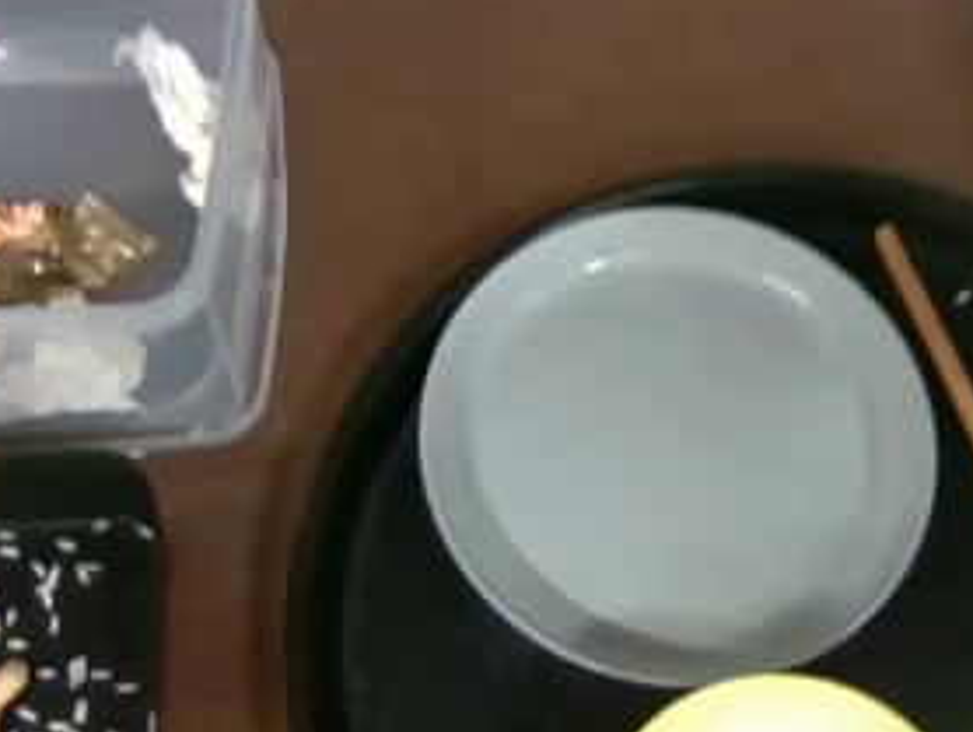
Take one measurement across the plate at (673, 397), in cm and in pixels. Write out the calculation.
Real size ≈ 18.6 cm
Opposite edges: (429, 490), (925, 398)
Size in the image = √((925 − 429)² + (490 − 398)²) = 504 px
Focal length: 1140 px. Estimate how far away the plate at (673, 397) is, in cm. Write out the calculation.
Distance = focal length × real size / size in the image = 1140 × 18.6 / 504 = 42.1 cm
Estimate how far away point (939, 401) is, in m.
0.45
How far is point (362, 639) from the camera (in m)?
0.39
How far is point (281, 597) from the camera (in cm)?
39.8
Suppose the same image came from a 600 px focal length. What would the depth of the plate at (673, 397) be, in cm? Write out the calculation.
Distance = focal length × real size / size in the image = 600 × 18.6 / 504 = 22.1 cm
